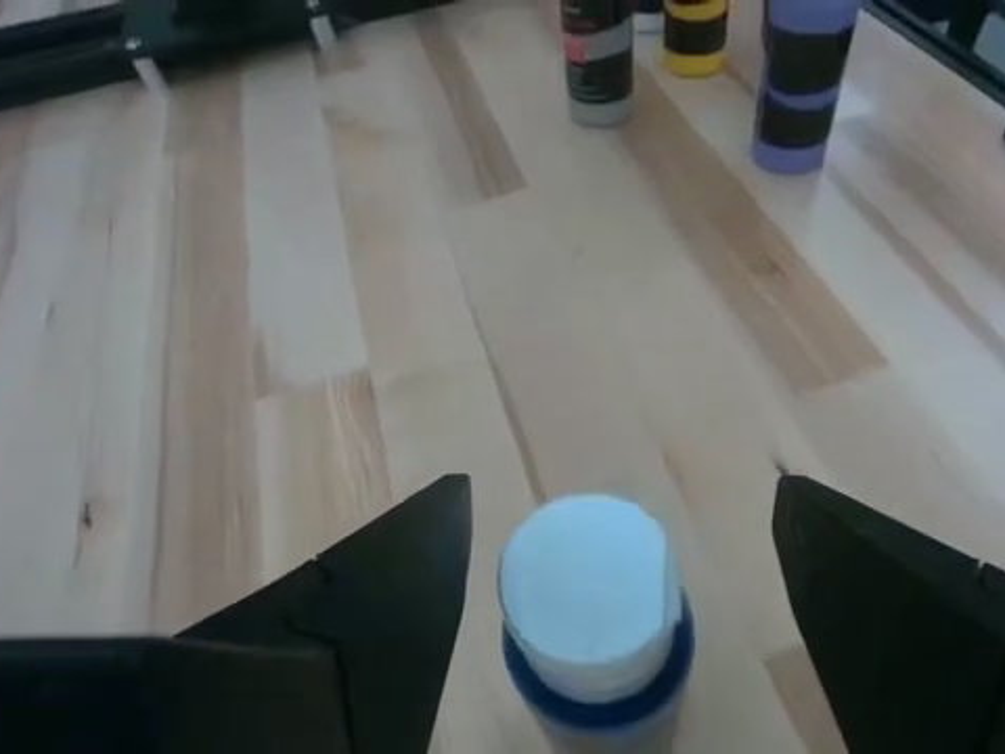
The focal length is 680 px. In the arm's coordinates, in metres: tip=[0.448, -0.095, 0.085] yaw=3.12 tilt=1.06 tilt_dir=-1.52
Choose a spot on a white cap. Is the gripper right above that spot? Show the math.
White cap: at (593, 597)
Going straight down, the gripper lands at: (656, 682)
Offset right in the picture ≈ -0.008 m
Offset up in the picture ≈ -0.018 m, after correcting for the viewing angle (in raw pixels, the point is above the landing spot)
Picture right, in the arm's axes = (cos(yaw), sin(yaw)) = (cos(3.12), sin(3.12)) = (-1.000, 0.022)
Picture up, in the arm's axes = (-sin(yaw), cos(yaw)) = (-0.022, -1.000)
Move = offset right × picture right + offset up × picture up = -0.008 × (-1.000, 0.022) + (-0.018) × (-0.022, -1.000) = (0.008, 0.018) m
Goal = tip + move = (0.448, -0.095) + (0.008, 0.018) = (0.456, -0.077) m
Distance to move = √(0.008² + 0.018²) = 0.01970 m
Lined up (within 0.02 m)? 0.01970 < 0.02, so yes
